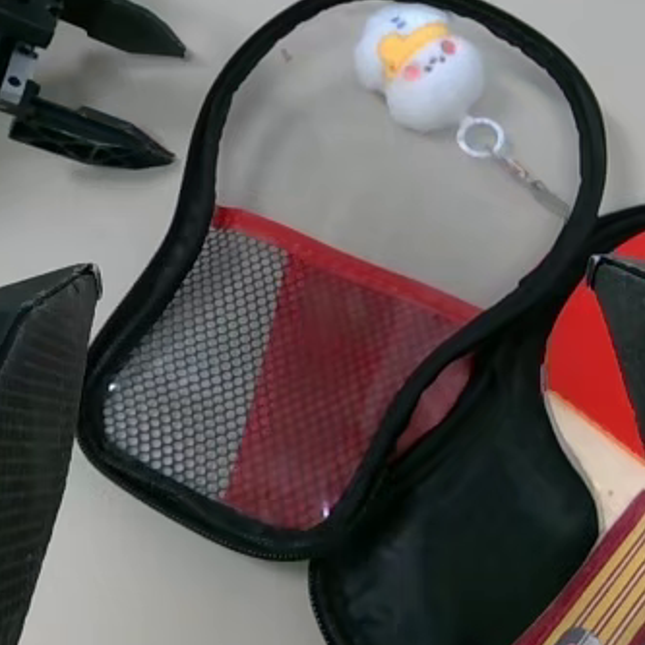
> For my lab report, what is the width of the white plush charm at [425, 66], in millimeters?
Maybe 41 millimeters.
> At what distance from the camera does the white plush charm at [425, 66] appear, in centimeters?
The camera is 35.2 centimeters from the white plush charm at [425, 66].
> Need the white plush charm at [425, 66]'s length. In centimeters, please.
Somewhere around 6.6 centimeters.
